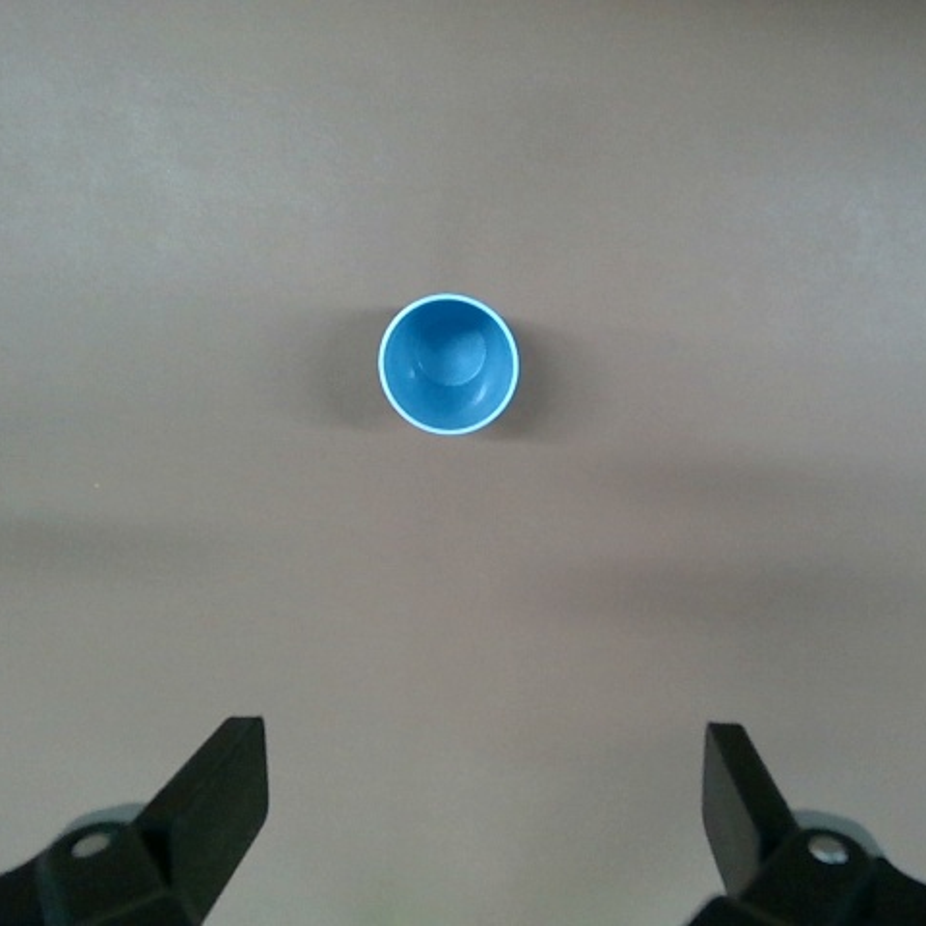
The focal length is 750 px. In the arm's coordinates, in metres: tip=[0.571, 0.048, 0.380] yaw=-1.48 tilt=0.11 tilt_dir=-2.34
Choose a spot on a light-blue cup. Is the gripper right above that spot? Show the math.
Light-blue cup: at (448, 355)
Spot straight below the gripper: (482, 444)
Error right in the picture ≈ -0.022 m
Error up in the picture ≈ 0.064 m
Picture right, in the arm's axes = (cos(yaw), sin(yaw)) = (cos(-1.48), sin(-1.48)) = (0.091, -0.996)
Picture up, in the arm's axes = (-sin(yaw), cos(yaw)) = (0.996, 0.091)
Move = error right × picture right + error up × picture up = -0.022 × (0.091, -0.996) + 0.064 × (0.996, 0.091) = (0.062, 0.028) m
New position = tip + move = (0.571, 0.048) + (0.062, 0.028) = (0.633, 0.076) m
Length of the move = √(0.062² + 0.028²) = 0.068 m
Lined up (within 0.02 m)? 0.068 ≥ 0.02, so no
